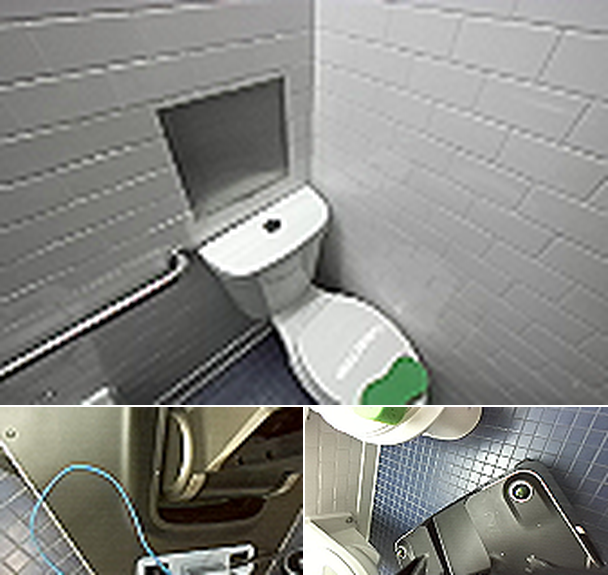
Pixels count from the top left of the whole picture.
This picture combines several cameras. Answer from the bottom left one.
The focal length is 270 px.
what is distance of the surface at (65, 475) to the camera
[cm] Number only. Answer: 33.5
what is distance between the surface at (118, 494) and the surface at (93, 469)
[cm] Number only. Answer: 4.8
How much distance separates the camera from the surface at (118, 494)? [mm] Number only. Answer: 368
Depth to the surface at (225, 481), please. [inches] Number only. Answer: 13.4
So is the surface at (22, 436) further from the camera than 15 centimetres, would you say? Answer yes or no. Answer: Yes
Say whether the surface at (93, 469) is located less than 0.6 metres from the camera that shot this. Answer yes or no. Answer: Yes
